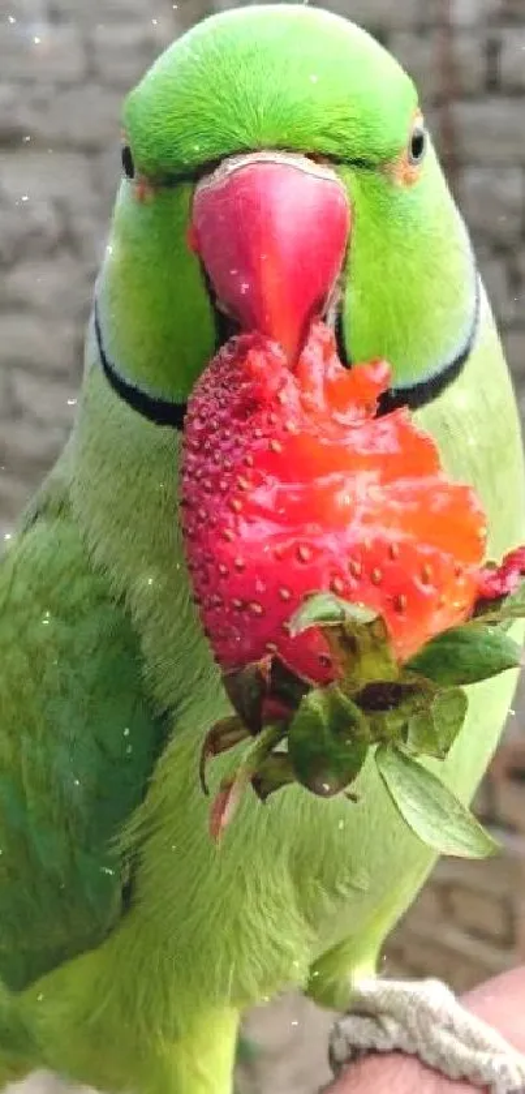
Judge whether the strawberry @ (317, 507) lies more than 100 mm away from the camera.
Yes

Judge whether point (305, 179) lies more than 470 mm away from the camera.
No

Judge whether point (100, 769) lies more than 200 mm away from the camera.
Yes

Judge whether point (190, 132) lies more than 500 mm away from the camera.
No

